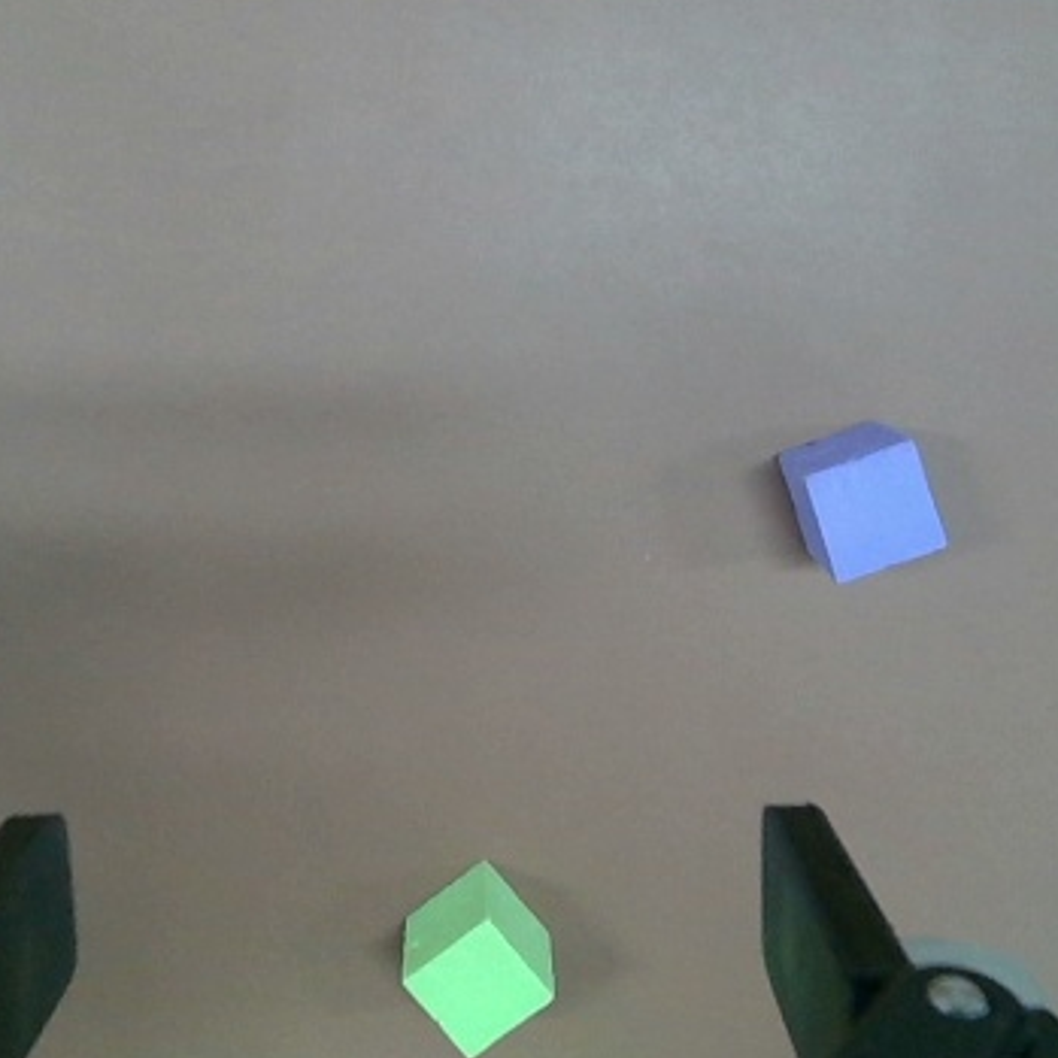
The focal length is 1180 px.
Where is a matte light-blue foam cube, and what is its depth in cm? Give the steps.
Position in the image: (859, 483)
Opposite edges: (840, 431), (886, 569)
Span in pixels = sqrt((886 - 840)**2 + (569 - 431)**2) = 145 px
Actual span ~ 7.6 cm
Depth = focal length * actual span / span in pixels = 1180 * 7.6 / 145 = 61.8 cm
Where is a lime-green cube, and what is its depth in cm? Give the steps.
Position in the image: (474, 938)
Opposite edges: (432, 902), (523, 1019)
Span in pixels = sqrt((523 - 432)**2 + (1019 - 902)**2) = 148 px
Actual span ~ 7.8 cm
Depth = focal length * actual span / span in pixels = 1180 * 7.8 / 148 = 62.2 cm
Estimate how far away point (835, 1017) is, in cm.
12.0
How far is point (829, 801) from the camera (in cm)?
67.0
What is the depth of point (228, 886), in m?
0.68
